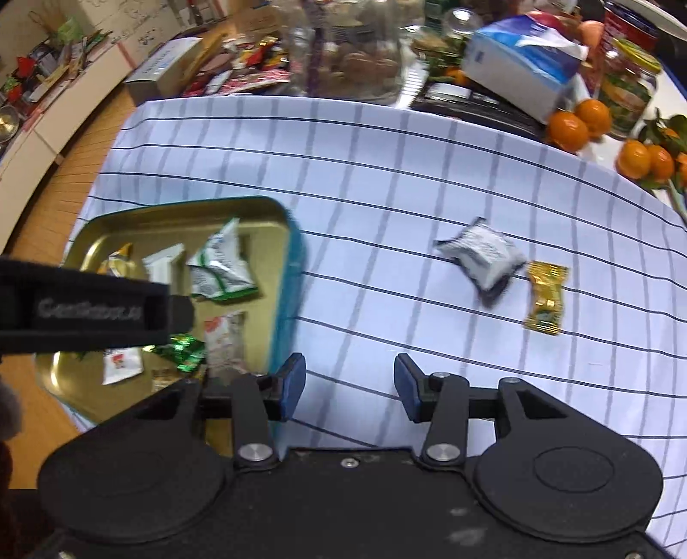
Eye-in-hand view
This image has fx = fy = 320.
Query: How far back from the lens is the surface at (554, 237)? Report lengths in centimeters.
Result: 22.7
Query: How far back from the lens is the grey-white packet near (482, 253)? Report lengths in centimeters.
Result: 20.2
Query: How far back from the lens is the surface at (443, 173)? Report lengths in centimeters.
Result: 25.3
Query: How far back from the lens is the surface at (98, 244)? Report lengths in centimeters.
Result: 30.7
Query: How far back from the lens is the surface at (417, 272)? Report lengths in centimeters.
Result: 23.4
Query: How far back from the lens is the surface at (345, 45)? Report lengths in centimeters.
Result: 25.0
